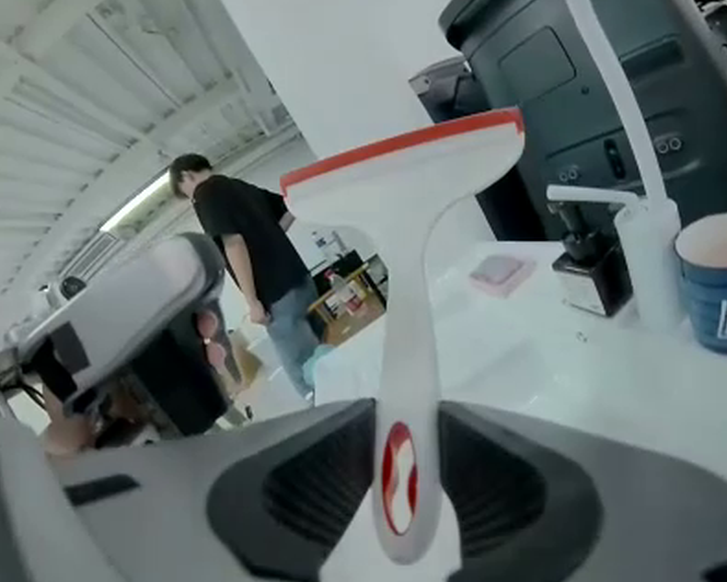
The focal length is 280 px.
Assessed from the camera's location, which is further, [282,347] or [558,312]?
[282,347]

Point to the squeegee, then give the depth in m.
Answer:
(398, 168), 0.115 m

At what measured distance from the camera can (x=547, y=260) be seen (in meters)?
0.37

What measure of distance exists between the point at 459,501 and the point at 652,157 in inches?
9.43

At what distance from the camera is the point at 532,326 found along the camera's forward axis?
346mm

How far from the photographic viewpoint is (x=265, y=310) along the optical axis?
128.3cm

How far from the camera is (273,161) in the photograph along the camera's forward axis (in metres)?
3.47

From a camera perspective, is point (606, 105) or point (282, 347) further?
point (282, 347)

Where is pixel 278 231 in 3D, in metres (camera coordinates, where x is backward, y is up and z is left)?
(-1.348, 0.287, 0.419)

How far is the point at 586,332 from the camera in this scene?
0.26 metres

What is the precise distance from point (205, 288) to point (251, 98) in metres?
3.26

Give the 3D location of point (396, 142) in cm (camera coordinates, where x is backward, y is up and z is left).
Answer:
(-11.4, 6.7, -1.3)

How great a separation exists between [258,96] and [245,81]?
1.124 feet

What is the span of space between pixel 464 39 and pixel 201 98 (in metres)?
2.86

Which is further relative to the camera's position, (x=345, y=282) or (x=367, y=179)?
(x=345, y=282)

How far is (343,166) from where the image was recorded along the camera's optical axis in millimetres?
122

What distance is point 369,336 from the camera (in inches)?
22.72

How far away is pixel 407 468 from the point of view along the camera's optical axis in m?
0.10
